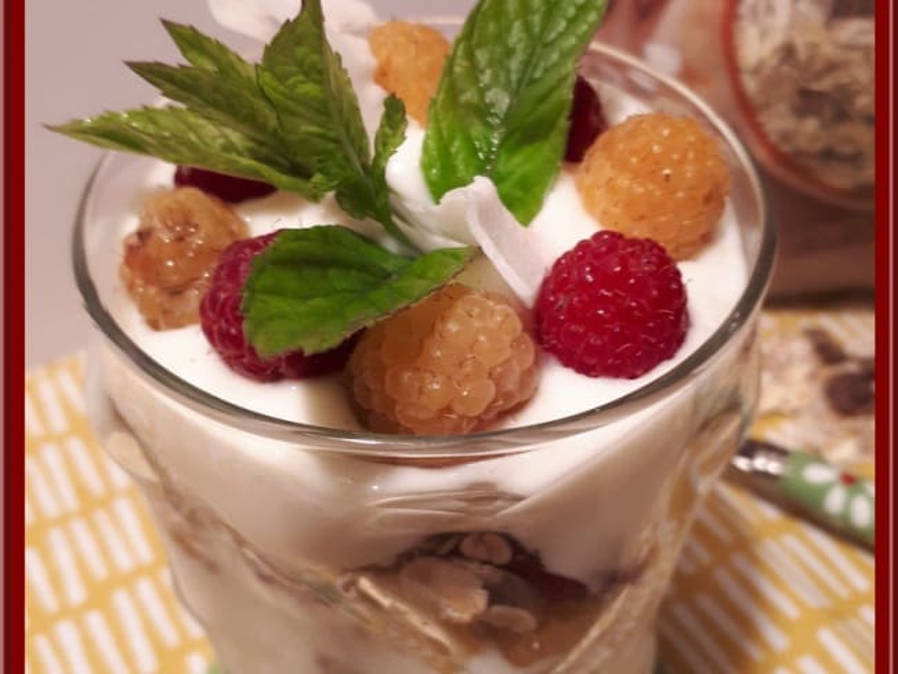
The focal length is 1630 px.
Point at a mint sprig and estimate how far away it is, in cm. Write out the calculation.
Location: (333, 286)
Endpoints: (242, 308), (471, 256)
Apparent size = √((471 - 242)² + (308 - 256)²) = 235 px
Actual size ≈ 2.6 cm
Distance = focal length · actual size / apparent size = 1630 · 2.6 / 235 = 18.0 cm
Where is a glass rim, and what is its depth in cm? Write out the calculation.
Location: (475, 438)
Endpoints: (155, 383), (763, 294)
Apparent size = √((763 - 155)² + (383 - 294)²) = 614 px
Actual size ≈ 6.8 cm
Distance = focal length · actual size / apparent size = 1630 · 6.8 / 614 = 18.1 cm
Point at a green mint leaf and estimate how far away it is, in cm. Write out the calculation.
Location: (191, 144)
Endpoints: (50, 127), (326, 188)
Apparent size = √((326 - 50)² + (188 - 127)²) = 283 px
Actual size ≈ 3.4 cm
Distance = focal length · actual size / apparent size = 1630 · 3.4 / 283 = 19.6 cm
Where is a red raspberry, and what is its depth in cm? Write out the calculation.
Location: (612, 307)
Endpoints: (536, 328), (684, 287)
Apparent size = √((684 - 536)² + (328 - 287)²) = 154 px
Actual size ≈ 1.8 cm
Distance = focal length · actual size / apparent size = 1630 · 1.8 / 154 = 19.1 cm
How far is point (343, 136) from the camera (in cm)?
18.9
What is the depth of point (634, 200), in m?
0.204
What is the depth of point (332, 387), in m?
0.189
